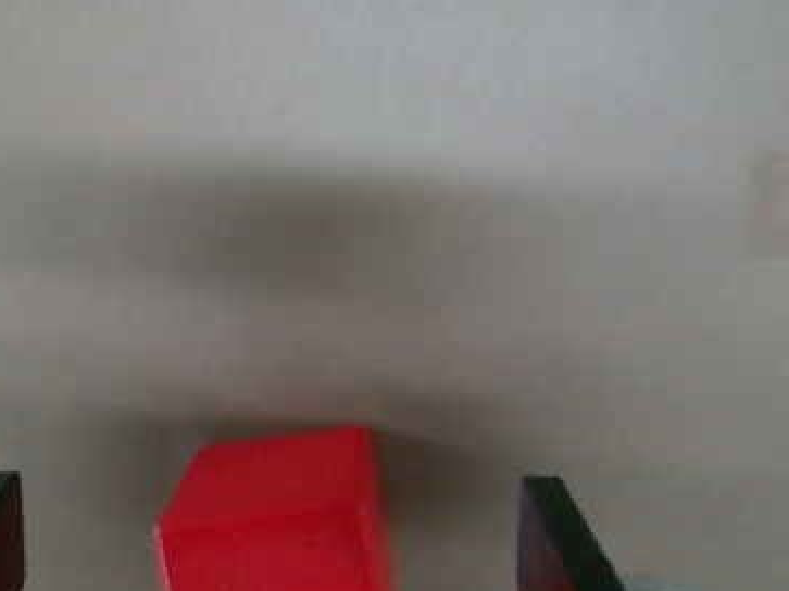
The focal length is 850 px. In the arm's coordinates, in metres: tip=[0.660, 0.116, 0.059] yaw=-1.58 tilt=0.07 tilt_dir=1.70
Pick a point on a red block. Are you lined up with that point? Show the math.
Red block: pixel (268, 531)
Spot straight below the gripper: (307, 371)
Gap right in the picture ≈ -0.004 m
Gap up in the picture ≈ -0.019 m
Picture right, in the arm's axes = (cos(yaw), sin(yaw)) = (cos(-1.58), sin(-1.58)) = (-0.009, -1.000)
Picture up, in the arm's axes = (-sin(yaw), cos(yaw)) = (1.000, -0.009)
Move = gap right × picture right + gap up × picture up = -0.004 × (-0.009, -1.000) + (-0.019) × (1.000, -0.009) = (-0.019, 0.004) m
Target = tip + move = (0.660, 0.116) + (-0.019, 0.004) = (0.641, 0.120) m
Distance to move = √((-0.019)² + 0.004²) = 0.019 m
Lined up (within 0.02 m)? 0.019 < 0.02, so yes
